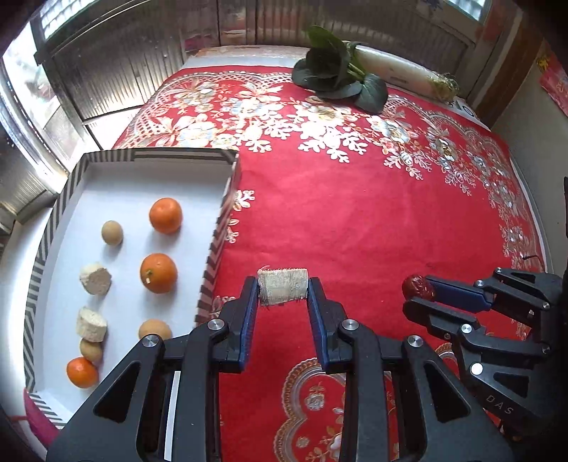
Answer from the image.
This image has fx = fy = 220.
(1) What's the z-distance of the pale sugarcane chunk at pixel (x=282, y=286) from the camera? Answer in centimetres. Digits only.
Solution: 10.9
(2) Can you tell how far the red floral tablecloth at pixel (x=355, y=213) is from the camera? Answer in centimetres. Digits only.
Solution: 20.8
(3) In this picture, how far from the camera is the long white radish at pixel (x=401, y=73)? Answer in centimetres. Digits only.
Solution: 30.8
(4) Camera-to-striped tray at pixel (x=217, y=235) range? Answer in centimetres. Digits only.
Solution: 15.7
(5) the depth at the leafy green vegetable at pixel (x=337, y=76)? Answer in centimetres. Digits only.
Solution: 27.1
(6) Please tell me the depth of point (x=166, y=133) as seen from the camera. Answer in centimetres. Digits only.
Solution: 24.2
